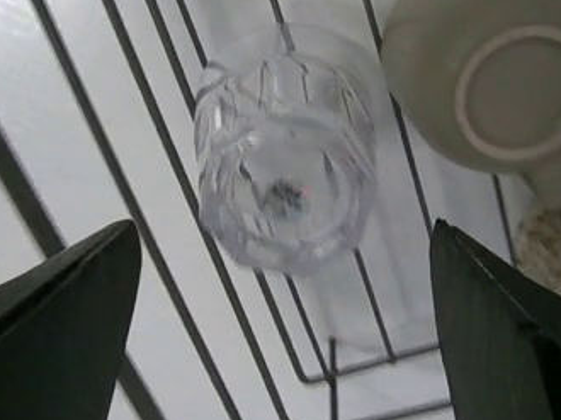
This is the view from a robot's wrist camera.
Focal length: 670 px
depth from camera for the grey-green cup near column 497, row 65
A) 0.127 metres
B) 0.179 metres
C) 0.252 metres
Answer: B) 0.179 metres
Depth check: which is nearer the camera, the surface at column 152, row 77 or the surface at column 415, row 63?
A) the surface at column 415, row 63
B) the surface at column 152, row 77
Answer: A) the surface at column 415, row 63
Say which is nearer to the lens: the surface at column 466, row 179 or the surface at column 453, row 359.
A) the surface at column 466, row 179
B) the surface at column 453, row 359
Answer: B) the surface at column 453, row 359
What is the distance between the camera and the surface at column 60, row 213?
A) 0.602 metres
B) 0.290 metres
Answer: B) 0.290 metres
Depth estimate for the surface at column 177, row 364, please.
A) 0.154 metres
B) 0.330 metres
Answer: B) 0.330 metres
